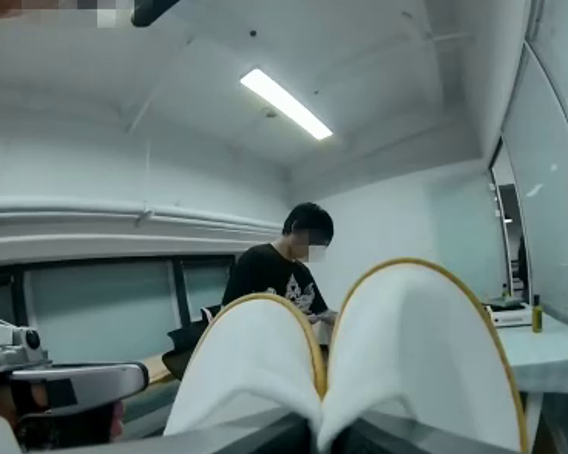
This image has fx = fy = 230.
Q: Does the spot at pixel x=402, y=116 appear closer to the camera than the spot at pixel x=374, y=76 in this picture? (Y/N)
A: N.
Q: The spot at pixel x=159, y=295 or the spot at pixel x=273, y=204, farther from camera?
A: spot at pixel x=273, y=204
Q: distance from the spot at pixel x=158, y=321 to the spot at pixel x=402, y=116 in m? Roughly is fine.
A: 4.1
